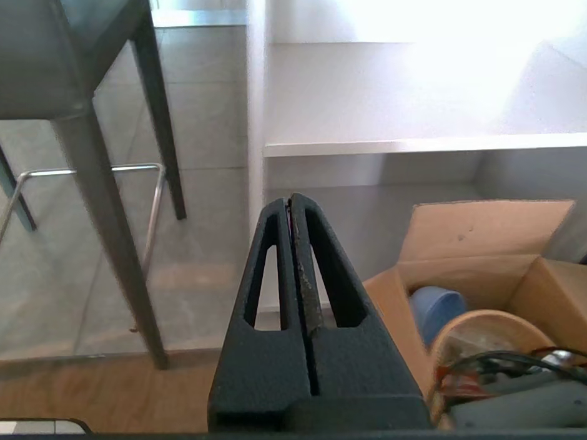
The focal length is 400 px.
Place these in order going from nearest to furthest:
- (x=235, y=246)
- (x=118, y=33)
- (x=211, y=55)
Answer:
(x=118, y=33) → (x=235, y=246) → (x=211, y=55)

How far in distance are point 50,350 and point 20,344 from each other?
0.225 ft

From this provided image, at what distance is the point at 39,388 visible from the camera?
2.301 ft

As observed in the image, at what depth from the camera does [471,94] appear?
61.3cm

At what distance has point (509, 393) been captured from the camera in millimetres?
588

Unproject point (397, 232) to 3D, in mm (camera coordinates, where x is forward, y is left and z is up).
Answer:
(893, -224, -27)

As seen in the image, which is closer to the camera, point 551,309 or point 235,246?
point 551,309

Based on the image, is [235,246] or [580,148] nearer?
[580,148]

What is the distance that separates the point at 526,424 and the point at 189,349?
563 mm

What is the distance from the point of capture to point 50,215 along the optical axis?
1.025 metres

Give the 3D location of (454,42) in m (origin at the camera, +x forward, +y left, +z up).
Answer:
(0.757, -0.292, 0.325)

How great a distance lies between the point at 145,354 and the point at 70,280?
279 millimetres

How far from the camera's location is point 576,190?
0.729 meters

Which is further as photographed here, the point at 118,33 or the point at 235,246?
the point at 235,246

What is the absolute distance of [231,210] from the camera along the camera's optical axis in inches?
42.88

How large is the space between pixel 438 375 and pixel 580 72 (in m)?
0.540

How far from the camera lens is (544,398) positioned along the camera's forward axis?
0.522m

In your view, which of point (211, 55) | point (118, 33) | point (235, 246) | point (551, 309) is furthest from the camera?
point (211, 55)

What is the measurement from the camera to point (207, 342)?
797mm

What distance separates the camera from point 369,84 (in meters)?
0.621

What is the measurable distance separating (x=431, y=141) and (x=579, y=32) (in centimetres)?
41.6

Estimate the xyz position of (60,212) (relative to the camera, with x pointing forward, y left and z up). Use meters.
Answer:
(1.030, 0.628, 0.020)

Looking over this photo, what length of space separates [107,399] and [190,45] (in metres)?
1.692
